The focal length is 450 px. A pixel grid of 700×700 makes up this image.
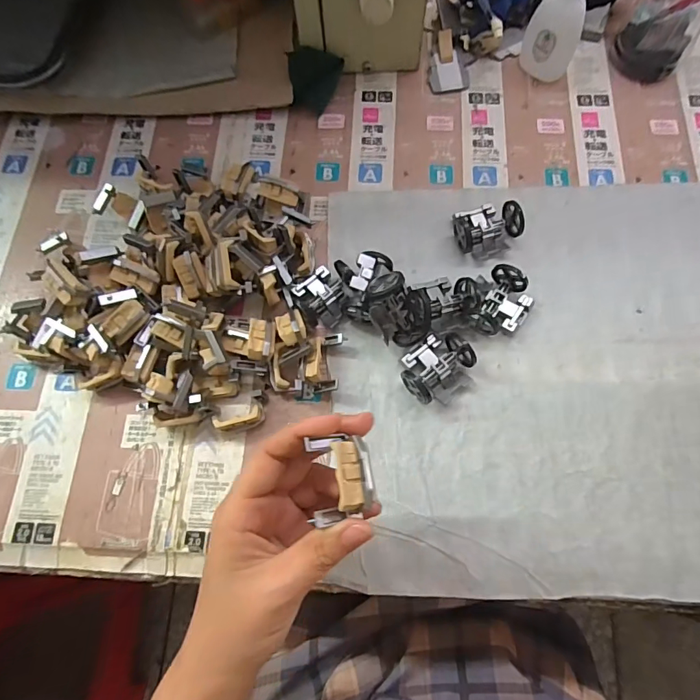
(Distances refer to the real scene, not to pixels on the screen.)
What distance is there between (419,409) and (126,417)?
0.684 ft

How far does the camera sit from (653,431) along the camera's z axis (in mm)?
299

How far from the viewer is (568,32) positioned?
37.2 centimetres

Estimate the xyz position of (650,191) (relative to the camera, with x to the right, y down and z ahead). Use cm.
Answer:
(24.6, -12.9, 36.4)

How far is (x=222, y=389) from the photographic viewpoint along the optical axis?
31.6 centimetres

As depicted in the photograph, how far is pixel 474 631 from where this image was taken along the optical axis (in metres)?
0.355

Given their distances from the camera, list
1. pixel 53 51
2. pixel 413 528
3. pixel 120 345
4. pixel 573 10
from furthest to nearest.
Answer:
pixel 53 51
pixel 573 10
pixel 120 345
pixel 413 528

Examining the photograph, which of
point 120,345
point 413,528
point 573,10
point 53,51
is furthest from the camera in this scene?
point 53,51

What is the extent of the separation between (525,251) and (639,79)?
20.9 centimetres

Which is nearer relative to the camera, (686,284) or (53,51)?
(686,284)

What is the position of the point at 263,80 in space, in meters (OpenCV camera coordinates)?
(-0.076, -0.237, 0.405)

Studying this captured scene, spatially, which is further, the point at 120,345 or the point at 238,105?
the point at 238,105

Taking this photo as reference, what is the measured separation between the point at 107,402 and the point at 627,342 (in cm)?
37.9

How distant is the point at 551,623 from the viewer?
1.242ft

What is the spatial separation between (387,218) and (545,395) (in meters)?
0.185

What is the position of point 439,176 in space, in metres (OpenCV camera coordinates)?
(0.075, -0.145, 0.379)

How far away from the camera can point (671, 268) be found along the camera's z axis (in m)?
0.339

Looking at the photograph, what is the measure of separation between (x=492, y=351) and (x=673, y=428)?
132 mm

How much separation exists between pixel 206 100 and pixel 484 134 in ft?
0.813

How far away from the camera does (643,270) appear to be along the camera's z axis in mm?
339

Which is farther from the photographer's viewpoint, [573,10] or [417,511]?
[573,10]

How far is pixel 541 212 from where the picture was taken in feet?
1.181

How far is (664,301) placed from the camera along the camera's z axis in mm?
329
